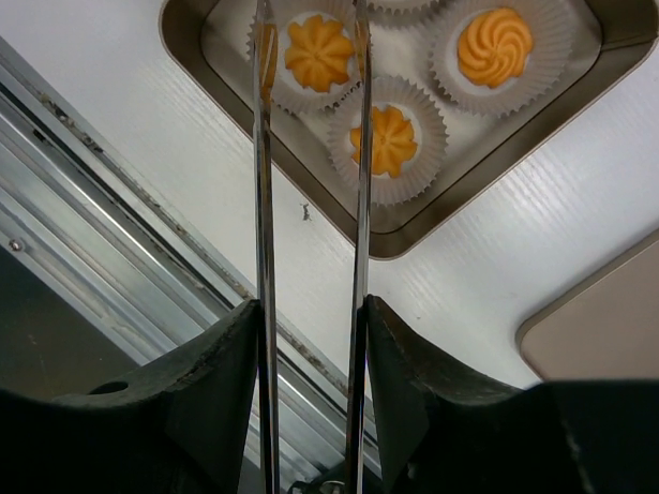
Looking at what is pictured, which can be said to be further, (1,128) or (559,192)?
(1,128)

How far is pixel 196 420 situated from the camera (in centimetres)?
7.0

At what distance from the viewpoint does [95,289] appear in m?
0.339

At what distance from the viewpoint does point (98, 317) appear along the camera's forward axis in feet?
1.138

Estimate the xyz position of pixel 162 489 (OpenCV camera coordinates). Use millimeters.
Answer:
(-25, 36, 62)

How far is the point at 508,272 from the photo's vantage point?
296 mm

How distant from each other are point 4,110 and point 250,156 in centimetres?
18.2

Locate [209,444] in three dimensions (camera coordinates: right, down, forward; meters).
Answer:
(-0.022, 0.036, 0.077)

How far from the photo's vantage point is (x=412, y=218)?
29.0 cm

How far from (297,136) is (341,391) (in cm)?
20.5

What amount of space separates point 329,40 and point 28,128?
0.227 m

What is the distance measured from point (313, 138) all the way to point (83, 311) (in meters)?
0.240

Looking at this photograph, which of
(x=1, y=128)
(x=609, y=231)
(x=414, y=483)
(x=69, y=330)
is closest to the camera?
(x=414, y=483)

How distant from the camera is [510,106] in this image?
0.787ft

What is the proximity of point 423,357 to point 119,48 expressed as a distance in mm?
286

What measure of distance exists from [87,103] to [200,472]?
0.293 metres

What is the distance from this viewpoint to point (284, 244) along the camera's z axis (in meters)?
0.308

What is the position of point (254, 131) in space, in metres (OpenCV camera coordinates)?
(-0.043, -0.066, 0.244)

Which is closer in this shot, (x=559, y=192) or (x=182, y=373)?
(x=182, y=373)

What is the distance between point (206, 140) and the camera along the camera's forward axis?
288 mm

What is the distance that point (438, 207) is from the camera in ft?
0.861

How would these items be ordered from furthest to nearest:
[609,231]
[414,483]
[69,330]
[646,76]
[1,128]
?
[69,330], [1,128], [609,231], [646,76], [414,483]

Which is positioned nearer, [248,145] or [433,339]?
[248,145]
